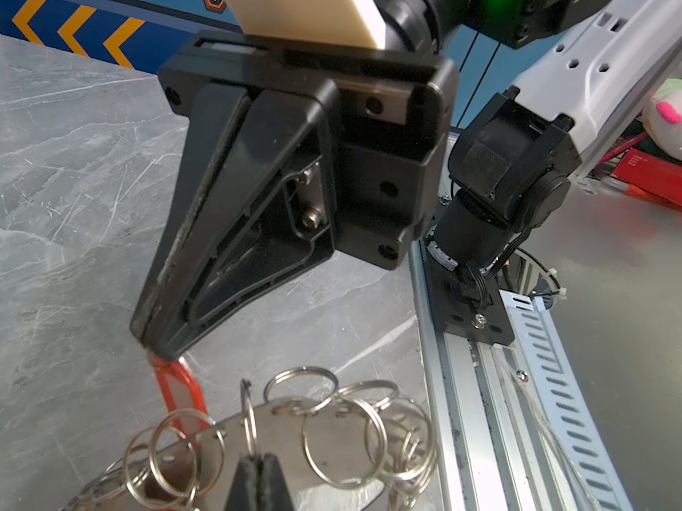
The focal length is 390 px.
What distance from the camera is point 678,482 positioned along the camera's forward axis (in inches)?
13.33

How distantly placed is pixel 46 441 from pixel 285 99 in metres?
0.227

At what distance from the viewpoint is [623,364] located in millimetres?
413

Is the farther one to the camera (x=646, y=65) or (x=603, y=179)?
(x=603, y=179)

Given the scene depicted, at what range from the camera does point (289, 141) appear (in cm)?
10.7

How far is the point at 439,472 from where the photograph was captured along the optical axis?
0.277 meters

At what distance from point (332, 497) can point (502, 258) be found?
0.829 feet

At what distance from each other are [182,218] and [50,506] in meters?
0.185

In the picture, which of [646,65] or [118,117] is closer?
[646,65]

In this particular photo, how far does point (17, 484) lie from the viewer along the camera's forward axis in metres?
0.176

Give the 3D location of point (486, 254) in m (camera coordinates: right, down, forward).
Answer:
(0.129, -0.001, 0.397)

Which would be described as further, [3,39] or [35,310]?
[3,39]

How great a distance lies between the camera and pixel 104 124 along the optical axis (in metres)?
0.424

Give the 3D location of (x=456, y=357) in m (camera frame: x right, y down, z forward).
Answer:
(0.092, 0.080, 0.353)

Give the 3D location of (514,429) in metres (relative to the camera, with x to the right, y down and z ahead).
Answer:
(0.124, 0.121, 0.321)

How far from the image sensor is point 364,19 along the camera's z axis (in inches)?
4.50

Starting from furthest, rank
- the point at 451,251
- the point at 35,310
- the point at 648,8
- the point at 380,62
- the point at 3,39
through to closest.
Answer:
1. the point at 3,39
2. the point at 451,251
3. the point at 648,8
4. the point at 35,310
5. the point at 380,62

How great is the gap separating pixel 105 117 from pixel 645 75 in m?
0.515

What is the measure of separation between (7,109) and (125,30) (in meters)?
0.266

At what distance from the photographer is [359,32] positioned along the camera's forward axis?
0.118 m

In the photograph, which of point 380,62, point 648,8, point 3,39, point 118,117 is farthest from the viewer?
point 3,39

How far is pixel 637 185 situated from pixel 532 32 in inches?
24.54

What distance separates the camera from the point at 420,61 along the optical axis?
0.377 feet
